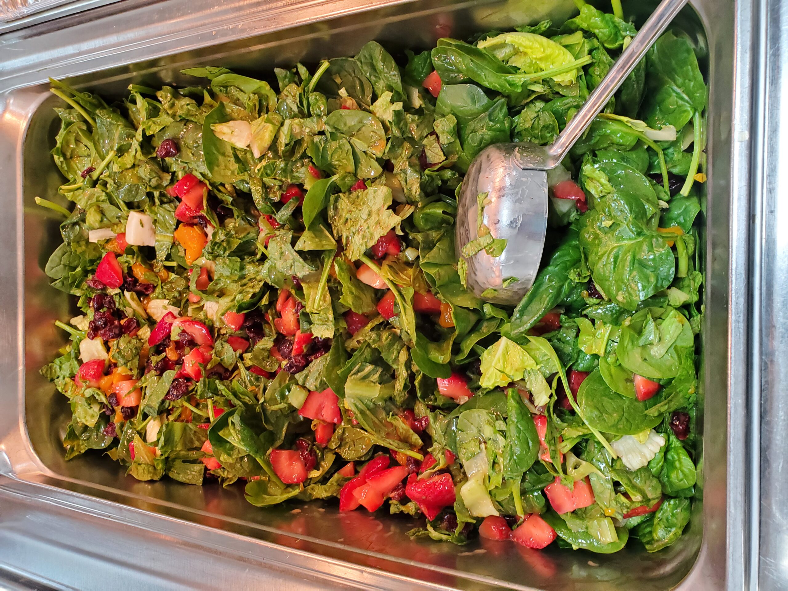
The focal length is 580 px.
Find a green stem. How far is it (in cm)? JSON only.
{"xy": [694, 153], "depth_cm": 29.6}
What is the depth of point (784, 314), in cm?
26.2
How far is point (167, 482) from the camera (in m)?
0.414
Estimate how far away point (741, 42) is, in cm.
27.0
